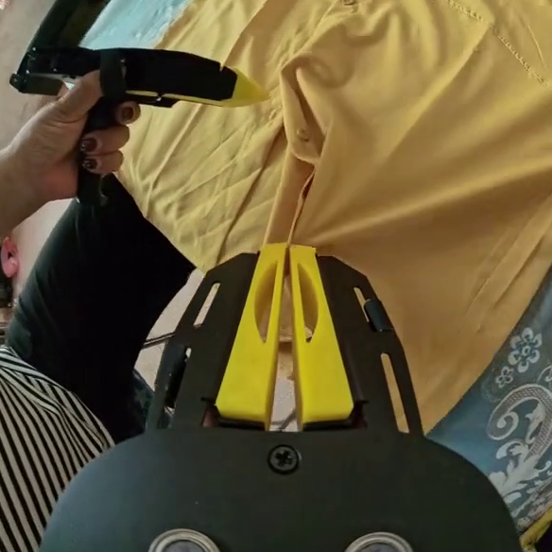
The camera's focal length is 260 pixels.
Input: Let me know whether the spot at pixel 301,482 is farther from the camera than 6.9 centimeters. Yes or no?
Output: no
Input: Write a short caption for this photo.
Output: Gripper pinching a mustard-yellow garment
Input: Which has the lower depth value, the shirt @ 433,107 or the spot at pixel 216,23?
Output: the shirt @ 433,107
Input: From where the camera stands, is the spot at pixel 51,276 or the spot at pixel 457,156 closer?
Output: the spot at pixel 457,156
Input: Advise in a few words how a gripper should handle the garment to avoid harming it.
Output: Pinch a fold gently, lift slowly
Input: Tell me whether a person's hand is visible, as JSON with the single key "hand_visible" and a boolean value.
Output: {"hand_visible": true}
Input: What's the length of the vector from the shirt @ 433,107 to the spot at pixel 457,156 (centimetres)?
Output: 5.5 centimeters
